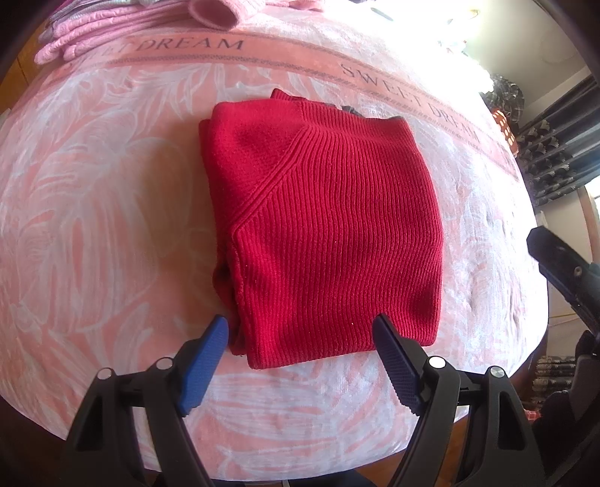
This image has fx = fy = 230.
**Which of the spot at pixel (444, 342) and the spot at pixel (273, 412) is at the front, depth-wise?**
The spot at pixel (273, 412).

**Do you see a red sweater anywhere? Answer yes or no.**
Yes.

